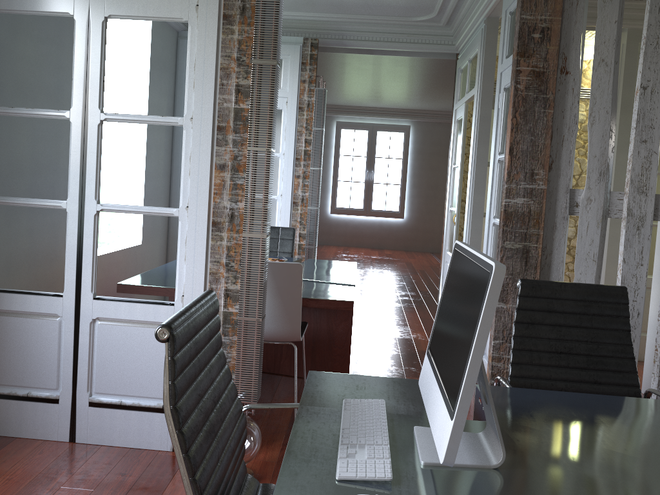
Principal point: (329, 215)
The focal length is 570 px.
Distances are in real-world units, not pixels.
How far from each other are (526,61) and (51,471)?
108 inches

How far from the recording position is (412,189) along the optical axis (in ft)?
40.1

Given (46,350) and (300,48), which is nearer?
(46,350)

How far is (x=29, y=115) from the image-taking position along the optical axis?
2735 mm

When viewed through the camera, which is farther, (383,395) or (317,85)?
(317,85)

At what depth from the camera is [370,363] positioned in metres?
4.34

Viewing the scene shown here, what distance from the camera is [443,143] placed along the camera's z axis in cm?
1214

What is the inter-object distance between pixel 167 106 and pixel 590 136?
1931 mm

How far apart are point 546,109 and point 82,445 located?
2679 mm

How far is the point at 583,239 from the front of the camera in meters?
2.54

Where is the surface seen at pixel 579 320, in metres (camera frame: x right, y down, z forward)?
(0.97, 0.40, 2.21)

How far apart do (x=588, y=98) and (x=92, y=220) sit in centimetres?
509

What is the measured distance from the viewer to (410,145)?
12187mm

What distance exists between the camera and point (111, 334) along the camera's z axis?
2.77m

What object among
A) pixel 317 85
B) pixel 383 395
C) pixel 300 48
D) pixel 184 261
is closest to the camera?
pixel 383 395

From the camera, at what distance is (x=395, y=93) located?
1012 cm

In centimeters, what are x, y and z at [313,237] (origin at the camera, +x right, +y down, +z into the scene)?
(-17, 22, 582)

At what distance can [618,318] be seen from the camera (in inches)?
86.9

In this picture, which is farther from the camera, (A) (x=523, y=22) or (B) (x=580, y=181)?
(B) (x=580, y=181)

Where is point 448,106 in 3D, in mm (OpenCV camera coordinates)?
(2318, -2148, 11187)

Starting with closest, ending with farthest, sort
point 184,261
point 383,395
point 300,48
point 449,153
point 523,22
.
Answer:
point 383,395 → point 523,22 → point 184,261 → point 300,48 → point 449,153

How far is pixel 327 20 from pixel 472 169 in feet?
7.32

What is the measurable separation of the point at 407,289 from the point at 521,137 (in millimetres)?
5283
